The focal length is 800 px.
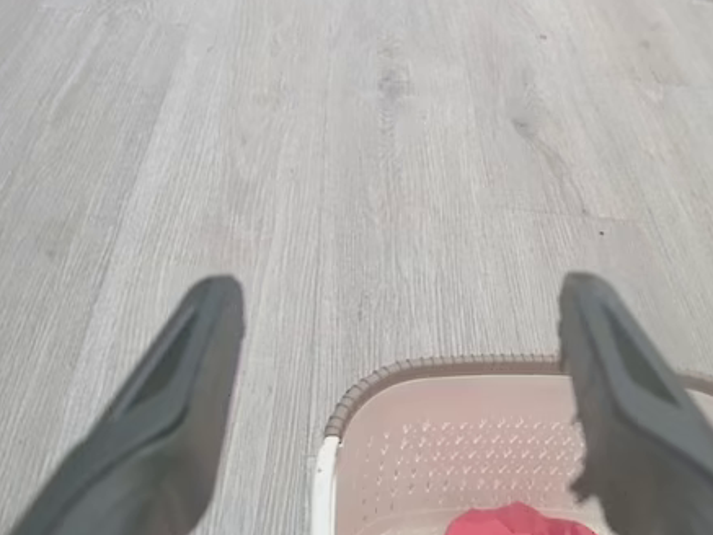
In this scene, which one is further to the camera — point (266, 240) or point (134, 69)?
point (134, 69)

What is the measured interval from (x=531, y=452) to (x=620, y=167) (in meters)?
0.494

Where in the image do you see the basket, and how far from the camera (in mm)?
(446, 439), 533 mm

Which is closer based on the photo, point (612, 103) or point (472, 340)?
point (472, 340)

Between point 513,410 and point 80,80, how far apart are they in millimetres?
660

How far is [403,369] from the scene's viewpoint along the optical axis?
1.592 ft

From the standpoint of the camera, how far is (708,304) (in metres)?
0.780

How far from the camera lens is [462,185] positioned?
873 mm

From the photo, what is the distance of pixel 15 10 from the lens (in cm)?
101.9

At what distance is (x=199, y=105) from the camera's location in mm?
918

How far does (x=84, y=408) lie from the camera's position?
0.632 m

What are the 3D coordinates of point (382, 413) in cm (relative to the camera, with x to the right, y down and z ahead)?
(1.6, 8.8, 49.2)

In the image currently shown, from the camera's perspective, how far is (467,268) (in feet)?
2.559

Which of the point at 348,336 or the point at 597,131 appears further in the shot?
the point at 597,131

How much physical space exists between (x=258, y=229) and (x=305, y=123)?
0.187 m

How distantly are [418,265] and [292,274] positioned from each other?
122 millimetres

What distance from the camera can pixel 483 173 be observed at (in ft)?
2.921

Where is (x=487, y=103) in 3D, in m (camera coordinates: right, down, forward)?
(0.166, -0.212, 0.996)
